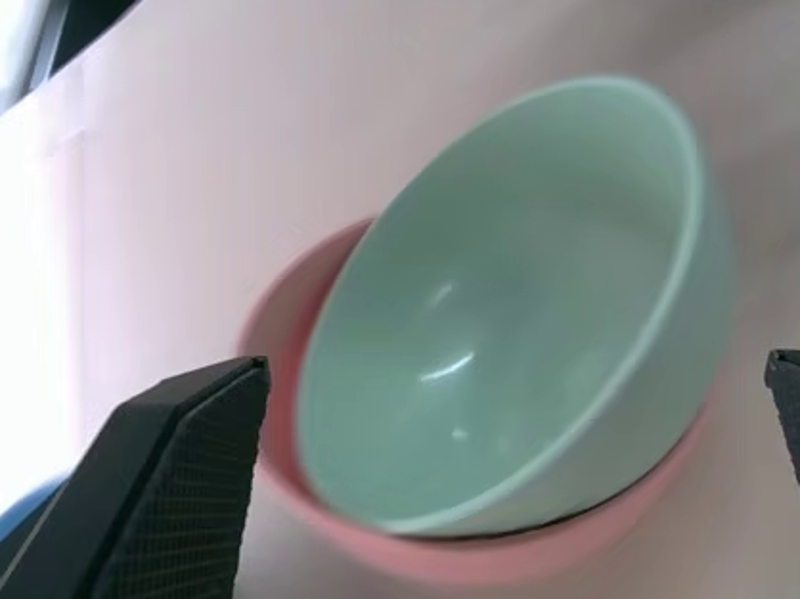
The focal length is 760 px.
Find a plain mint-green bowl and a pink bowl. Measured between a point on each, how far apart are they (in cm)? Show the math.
Plain mint-green bowl: pixel (521, 333), depth: about 24.0 cm
Pink bowl: pixel (284, 318), depth: about 24.1 cm
Offset across the image: about 7.6 cm
Depth offset = 24.1 - 24.0 = 0.1 cm
Total distance = sqrt(offset across the image^2 + depth offset^2) = sqrt(7.6^2 + 0.1^2) = 7.6 cm
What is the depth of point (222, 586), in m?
0.080
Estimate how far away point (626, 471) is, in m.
0.162
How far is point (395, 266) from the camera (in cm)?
24.1
